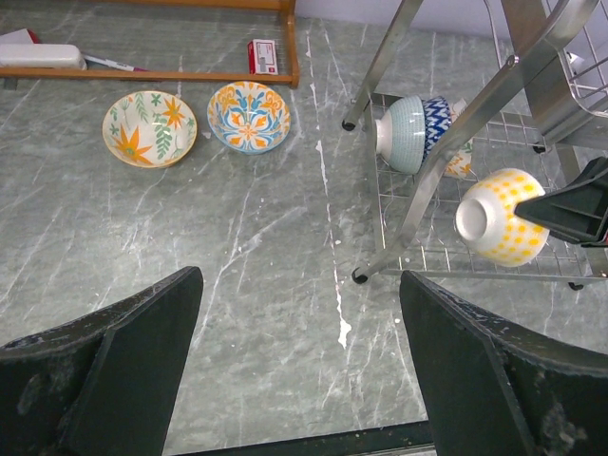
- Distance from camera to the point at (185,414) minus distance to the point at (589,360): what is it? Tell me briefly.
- 14.9 in farther.
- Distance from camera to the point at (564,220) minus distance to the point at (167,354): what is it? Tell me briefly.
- 11.0 in farther.
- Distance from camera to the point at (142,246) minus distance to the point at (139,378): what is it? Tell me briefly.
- 15.9 in farther.
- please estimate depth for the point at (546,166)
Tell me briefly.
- 27.4 in, roughly.
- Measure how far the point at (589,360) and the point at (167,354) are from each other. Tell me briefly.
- Around 4.2 in.
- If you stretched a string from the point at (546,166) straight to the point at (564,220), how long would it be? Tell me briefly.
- Close to 14.5 in.
